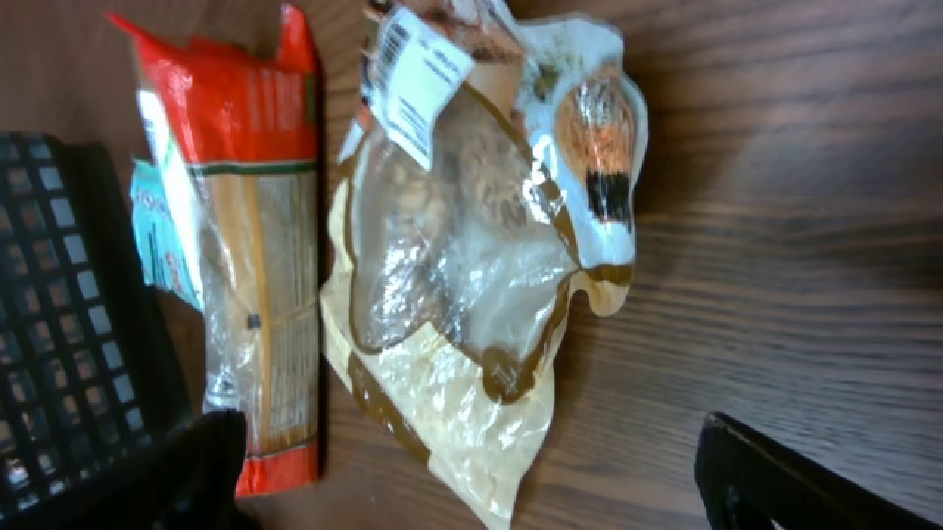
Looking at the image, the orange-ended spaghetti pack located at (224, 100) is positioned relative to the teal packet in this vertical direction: up.
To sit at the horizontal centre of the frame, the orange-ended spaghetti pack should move right.
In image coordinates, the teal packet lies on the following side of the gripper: left.
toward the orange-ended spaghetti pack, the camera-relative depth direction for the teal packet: closer
